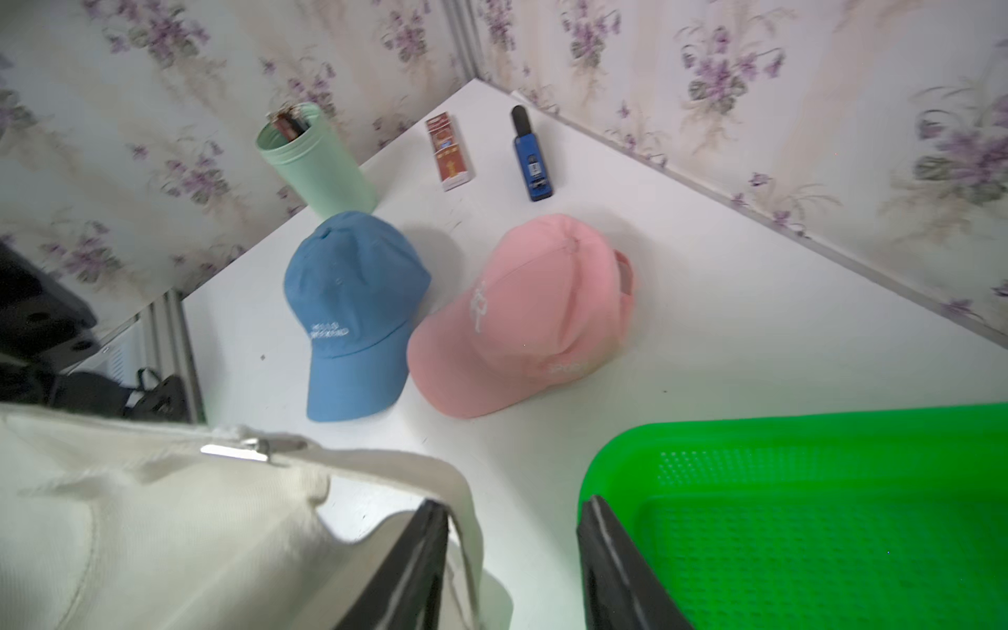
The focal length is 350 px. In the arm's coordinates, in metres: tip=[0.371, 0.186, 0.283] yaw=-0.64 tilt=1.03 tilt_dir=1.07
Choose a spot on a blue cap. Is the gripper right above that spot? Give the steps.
Blue cap: pixel (349, 305)
Where the gripper would land: (577, 536)
Gap right in the image ≈ -0.239 m
Gap up in the image ≈ 0.215 m
Image right, in the arm's axes = (cos(yaw), sin(yaw)) = (cos(-0.64), sin(-0.64)) = (0.802, -0.597)
Image up, in the arm's axes = (-sin(yaw), cos(yaw)) = (0.597, 0.802)
Move = gap right · image right + gap up · image up = -0.239 · (0.802, -0.597) + 0.215 · (0.597, 0.802) = (-0.063, 0.315) m
New position = tip + move = (0.371, 0.186) + (-0.063, 0.315) = (0.308, 0.501) m
Distance to move = √((-0.063)² + 0.315²) = 0.321 m
Lined up (within 0.02 m)? 0.321 ≥ 0.02, so no
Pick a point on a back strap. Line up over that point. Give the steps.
Back strap: pixel (463, 491)
Where the gripper would land: (577, 536)
Gap right in the image ≈ -0.018 m
Gap up in the image ≈ 0.007 m
Image right, in the arm's axes = (cos(yaw), sin(yaw)) = (cos(-0.64), sin(-0.64)) = (0.802, -0.597)
Image up, in the arm's axes = (-sin(yaw), cos(yaw)) = (0.597, 0.802)
Move = gap right · image right + gap up · image up = -0.018 · (0.802, -0.597) + 0.007 · (0.597, 0.802) = (-0.010, 0.016) m
New position = tip + move = (0.371, 0.186) + (-0.010, 0.016) = (0.361, 0.202) m
Distance to move = √((-0.010)² + 0.016²) = 0.019 m
Already lined up (within 0.02 m)? 0.019 < 0.02, so yes
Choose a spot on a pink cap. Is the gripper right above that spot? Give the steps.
Pink cap: pixel (524, 322)
Where the gripper would land: (577, 536)
Gap right in the image ≈ -0.032 m
Gap up in the image ≈ 0.170 m
Image right, in the arm's axes = (cos(yaw), sin(yaw)) = (cos(-0.64), sin(-0.64)) = (0.802, -0.597)
Image up, in the arm's axes = (-sin(yaw), cos(yaw)) = (0.597, 0.802)
Move = gap right · image right + gap up · image up = -0.032 · (0.802, -0.597) + 0.170 · (0.597, 0.802) = (0.076, 0.155) m
New position = tip + move = (0.371, 0.186) + (0.076, 0.155) = (0.447, 0.341) m
Distance to move = √(0.076² + 0.155²) = 0.173 m
Lined up (within 0.02 m)? 0.173 ≥ 0.02, so no
